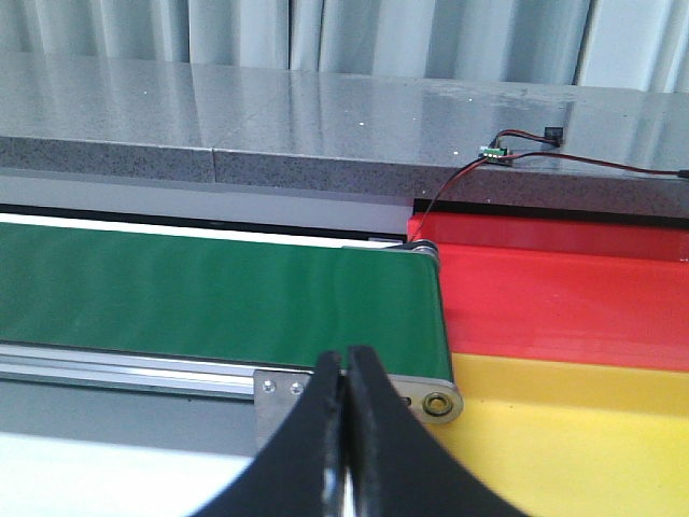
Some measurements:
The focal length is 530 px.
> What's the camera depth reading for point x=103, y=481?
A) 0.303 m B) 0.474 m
A)
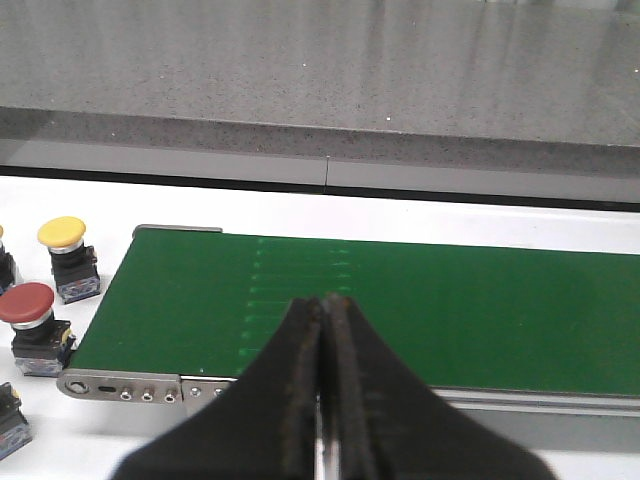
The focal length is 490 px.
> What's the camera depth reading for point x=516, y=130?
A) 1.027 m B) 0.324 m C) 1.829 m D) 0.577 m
D)
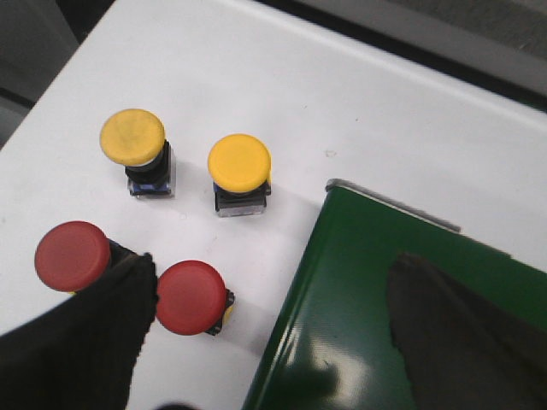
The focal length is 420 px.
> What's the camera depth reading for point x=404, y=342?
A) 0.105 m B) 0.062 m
A)
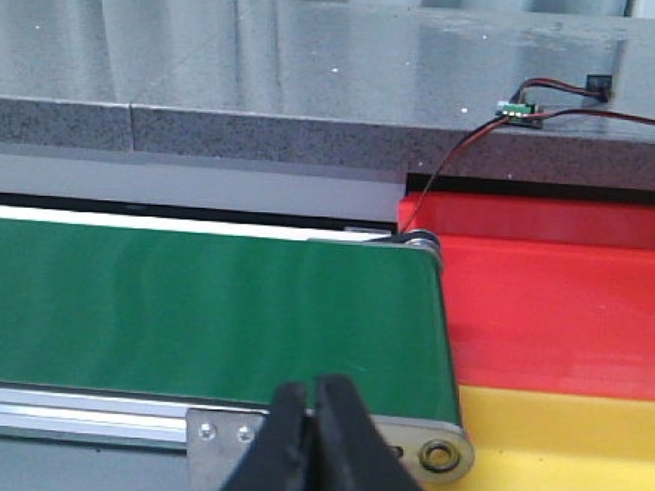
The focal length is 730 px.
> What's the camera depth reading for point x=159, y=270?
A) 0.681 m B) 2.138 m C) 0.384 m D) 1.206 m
C)
